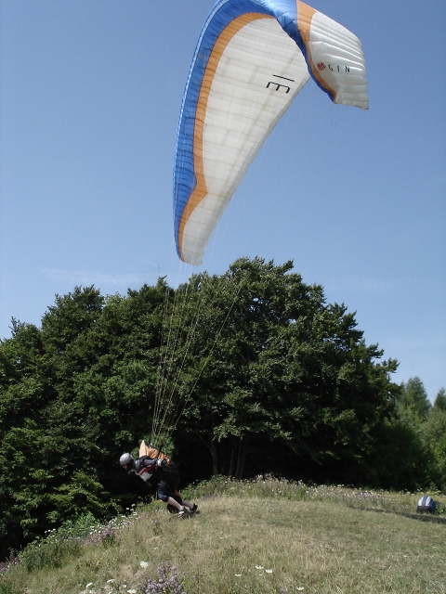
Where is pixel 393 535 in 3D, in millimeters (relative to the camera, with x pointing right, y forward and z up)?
(2586, 8023, -3629)

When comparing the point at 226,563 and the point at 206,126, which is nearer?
the point at 226,563

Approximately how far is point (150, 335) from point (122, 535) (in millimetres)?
13853

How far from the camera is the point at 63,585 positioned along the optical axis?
6680 millimetres

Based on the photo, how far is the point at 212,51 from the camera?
8.45 m

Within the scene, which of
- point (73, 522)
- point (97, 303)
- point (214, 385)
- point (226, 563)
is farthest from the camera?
point (97, 303)

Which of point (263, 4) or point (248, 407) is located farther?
point (248, 407)

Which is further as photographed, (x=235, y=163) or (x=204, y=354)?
(x=204, y=354)

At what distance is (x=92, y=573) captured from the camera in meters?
6.77

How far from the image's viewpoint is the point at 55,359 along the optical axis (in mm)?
21500

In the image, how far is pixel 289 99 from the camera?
876 cm

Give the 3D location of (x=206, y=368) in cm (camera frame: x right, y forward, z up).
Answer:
(-62, 2009, -270)

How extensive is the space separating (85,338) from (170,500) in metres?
14.0

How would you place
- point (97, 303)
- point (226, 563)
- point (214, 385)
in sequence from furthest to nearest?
point (97, 303)
point (214, 385)
point (226, 563)

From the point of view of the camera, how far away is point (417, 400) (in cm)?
7625

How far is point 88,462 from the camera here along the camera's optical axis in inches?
765

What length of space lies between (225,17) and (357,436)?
16.8 m

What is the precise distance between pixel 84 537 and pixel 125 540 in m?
1.37

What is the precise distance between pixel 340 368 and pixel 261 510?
12.8 metres

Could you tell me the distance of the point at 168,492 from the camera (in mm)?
8633

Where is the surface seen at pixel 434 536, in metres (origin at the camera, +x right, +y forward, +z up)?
(3.30, 8.26, -3.75)

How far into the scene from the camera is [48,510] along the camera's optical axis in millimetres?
18781

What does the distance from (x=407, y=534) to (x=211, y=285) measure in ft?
46.5
